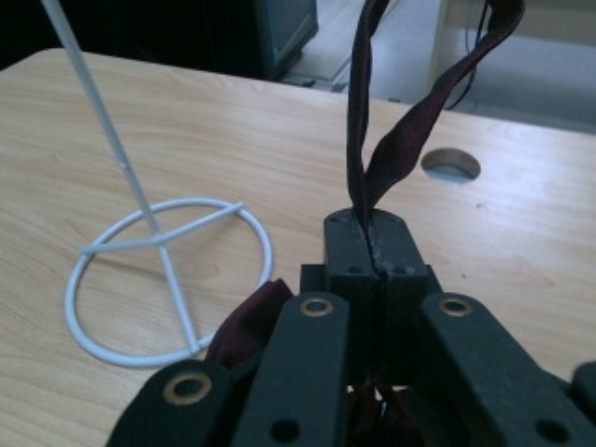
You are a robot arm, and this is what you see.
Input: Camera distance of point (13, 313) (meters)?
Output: approx. 0.270 meters
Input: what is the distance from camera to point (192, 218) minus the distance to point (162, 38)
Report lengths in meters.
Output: approx. -1.088 meters
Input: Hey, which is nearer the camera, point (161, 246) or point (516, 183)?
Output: point (161, 246)
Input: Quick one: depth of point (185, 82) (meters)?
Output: approx. 0.471 meters
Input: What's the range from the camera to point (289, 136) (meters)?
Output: approx. 0.379 meters
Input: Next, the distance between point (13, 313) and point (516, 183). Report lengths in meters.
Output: approx. 0.371 meters
